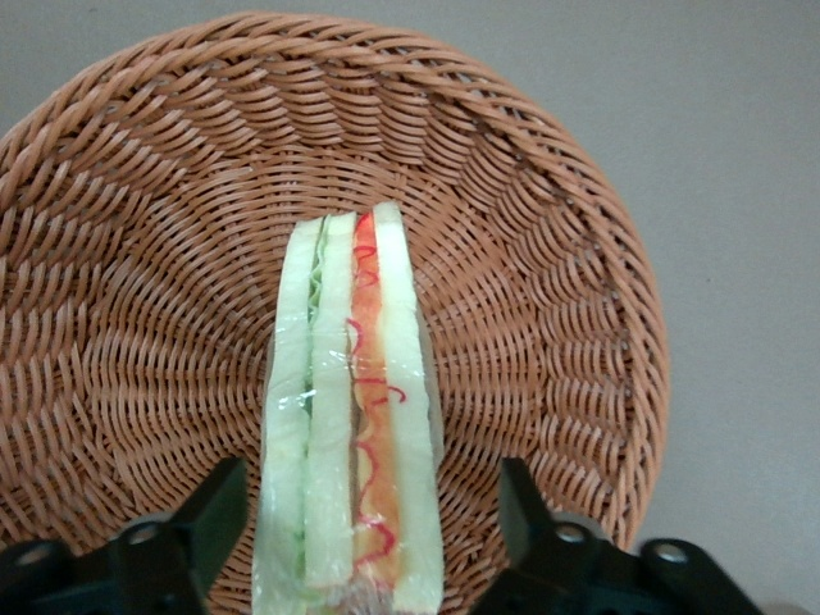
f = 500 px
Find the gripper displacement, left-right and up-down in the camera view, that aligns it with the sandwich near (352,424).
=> 0.6 centimeters to the left and 2.1 centimeters up should do it.
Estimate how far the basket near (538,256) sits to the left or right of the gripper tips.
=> It comes to 6.8 centimeters to the right.
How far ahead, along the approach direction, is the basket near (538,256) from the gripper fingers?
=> Around 6.8 centimeters forward.
